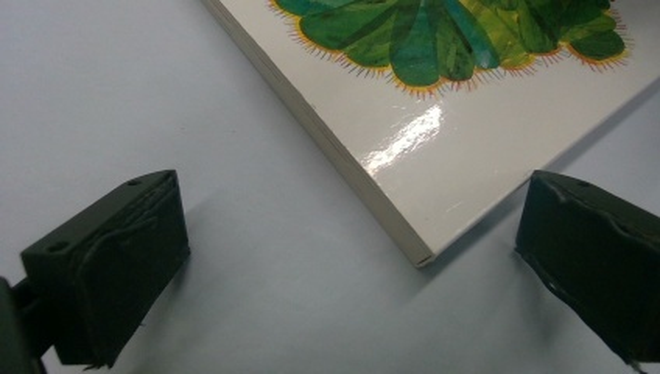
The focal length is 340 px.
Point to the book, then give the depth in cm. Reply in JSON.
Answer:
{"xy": [467, 133], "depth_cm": 9.4}

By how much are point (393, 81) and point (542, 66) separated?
4.8cm

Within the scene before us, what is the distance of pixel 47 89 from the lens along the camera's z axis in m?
0.114

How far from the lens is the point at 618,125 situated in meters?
0.116

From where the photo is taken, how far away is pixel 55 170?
0.103m

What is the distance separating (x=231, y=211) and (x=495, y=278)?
0.256 feet

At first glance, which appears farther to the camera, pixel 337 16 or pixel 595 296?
pixel 337 16

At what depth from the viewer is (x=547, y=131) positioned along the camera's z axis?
0.313ft

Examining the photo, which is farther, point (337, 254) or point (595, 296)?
point (337, 254)

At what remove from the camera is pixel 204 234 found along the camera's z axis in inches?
3.80

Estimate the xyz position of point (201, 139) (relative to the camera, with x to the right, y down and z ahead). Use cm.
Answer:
(-4.1, -1.5, 10.9)

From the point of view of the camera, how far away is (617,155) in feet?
0.366

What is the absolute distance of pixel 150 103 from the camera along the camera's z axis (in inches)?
4.47

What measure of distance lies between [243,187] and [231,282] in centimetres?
2.8

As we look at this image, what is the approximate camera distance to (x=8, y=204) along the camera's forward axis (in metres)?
0.098

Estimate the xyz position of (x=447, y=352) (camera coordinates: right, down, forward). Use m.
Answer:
(0.030, 0.043, 0.087)

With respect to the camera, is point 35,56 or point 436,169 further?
point 35,56

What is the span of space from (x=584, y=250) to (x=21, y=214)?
0.144 m
